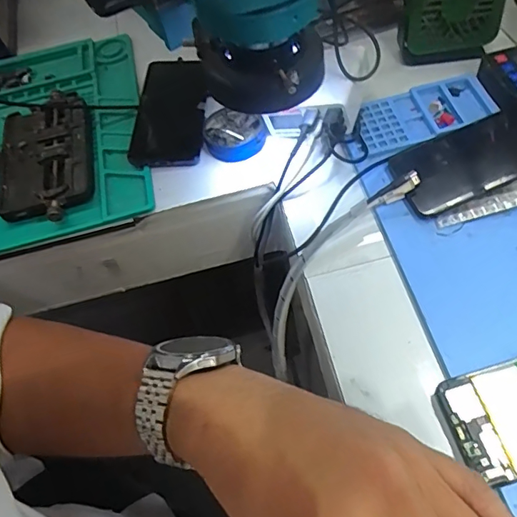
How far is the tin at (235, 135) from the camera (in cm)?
48.8
